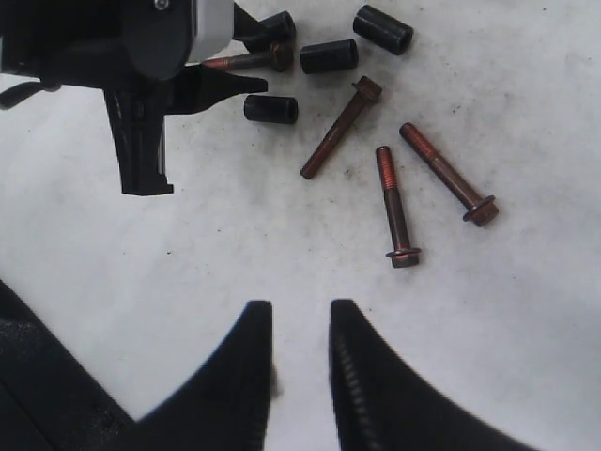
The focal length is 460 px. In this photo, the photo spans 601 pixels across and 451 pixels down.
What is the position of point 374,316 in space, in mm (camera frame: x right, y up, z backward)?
(45, -69, -284)

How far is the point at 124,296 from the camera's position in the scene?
0.364m

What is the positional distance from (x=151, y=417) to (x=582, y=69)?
26.9 centimetres

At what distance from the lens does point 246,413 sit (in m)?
0.069

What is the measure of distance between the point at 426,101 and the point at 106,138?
0.845 feet

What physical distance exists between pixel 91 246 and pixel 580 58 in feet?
1.202

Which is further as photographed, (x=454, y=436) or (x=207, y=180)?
(x=207, y=180)

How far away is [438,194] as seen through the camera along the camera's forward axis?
0.895ft

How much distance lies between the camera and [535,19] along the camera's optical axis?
25.7 centimetres

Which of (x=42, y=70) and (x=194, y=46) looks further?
(x=42, y=70)

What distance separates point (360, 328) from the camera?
98mm

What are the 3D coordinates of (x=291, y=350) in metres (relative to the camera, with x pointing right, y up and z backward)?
(-0.007, -0.097, -0.305)

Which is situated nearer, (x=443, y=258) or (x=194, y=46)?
(x=194, y=46)

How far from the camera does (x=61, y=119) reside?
0.403m

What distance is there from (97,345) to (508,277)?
311mm

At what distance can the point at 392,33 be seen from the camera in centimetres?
27.3

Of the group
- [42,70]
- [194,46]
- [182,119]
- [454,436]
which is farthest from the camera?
[182,119]

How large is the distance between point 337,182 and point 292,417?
0.156m

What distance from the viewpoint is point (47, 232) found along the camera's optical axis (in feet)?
1.318

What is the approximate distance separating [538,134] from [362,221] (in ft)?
0.359

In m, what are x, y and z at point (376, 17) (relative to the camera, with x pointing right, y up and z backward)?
(0.045, 0.112, -0.278)

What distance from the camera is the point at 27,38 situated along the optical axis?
18.6 cm

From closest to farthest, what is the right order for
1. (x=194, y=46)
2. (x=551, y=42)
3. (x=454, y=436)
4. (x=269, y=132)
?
(x=454, y=436), (x=194, y=46), (x=551, y=42), (x=269, y=132)
